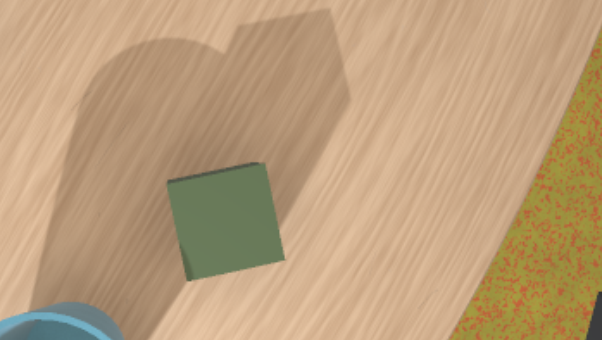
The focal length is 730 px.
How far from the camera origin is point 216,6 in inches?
14.00

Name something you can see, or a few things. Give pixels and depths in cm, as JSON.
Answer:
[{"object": "block", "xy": [225, 220], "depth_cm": 30.9}]

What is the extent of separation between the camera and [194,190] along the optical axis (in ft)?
1.004

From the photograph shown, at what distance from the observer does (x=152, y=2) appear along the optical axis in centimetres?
35.0

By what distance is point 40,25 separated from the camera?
1.118ft
